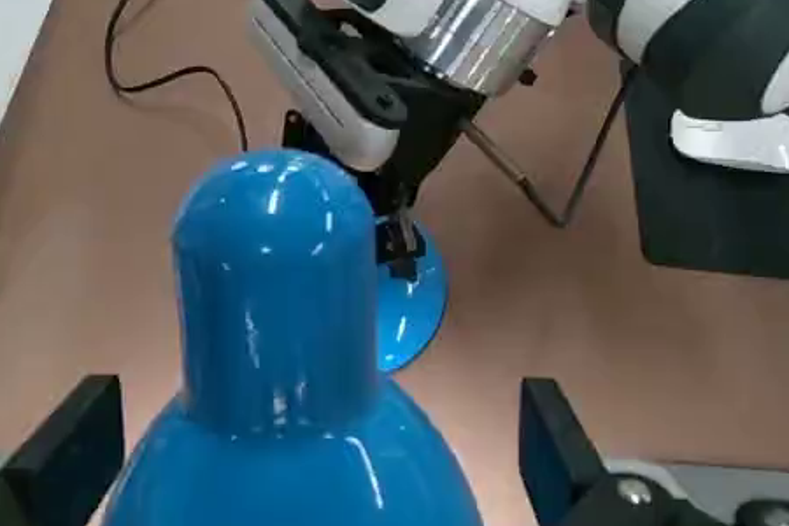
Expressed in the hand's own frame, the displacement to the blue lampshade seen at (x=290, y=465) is 0.5cm left, 0.4cm down and 2.5cm back.
